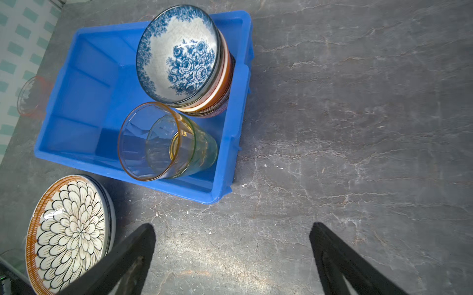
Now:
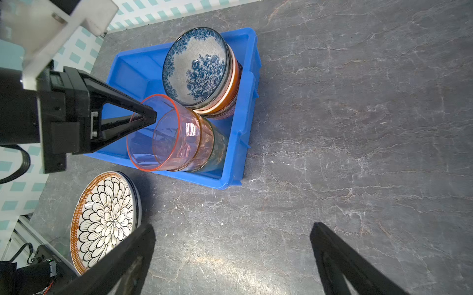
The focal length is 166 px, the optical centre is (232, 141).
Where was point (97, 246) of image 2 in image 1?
[61, 261]
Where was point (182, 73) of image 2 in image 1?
[161, 62]
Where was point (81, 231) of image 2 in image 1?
[40, 246]
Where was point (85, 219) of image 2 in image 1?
[44, 231]
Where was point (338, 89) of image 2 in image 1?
[335, 88]
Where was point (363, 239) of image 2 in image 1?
[358, 247]
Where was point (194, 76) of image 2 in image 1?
[176, 65]
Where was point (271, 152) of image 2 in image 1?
[263, 154]
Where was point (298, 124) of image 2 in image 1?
[293, 125]
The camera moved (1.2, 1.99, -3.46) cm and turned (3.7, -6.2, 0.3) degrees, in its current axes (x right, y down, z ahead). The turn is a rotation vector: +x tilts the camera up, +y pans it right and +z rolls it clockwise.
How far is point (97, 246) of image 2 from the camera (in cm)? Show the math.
Same point in image 1: (61, 261)
Lens distortion: small, but non-square pixels can throw off triangulation
Depth by eye: about 38.3 cm
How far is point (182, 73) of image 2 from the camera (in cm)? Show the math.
Same point in image 1: (161, 62)
Lens distortion: small, but non-square pixels can throw off triangulation
Depth by eye: about 29.4 cm
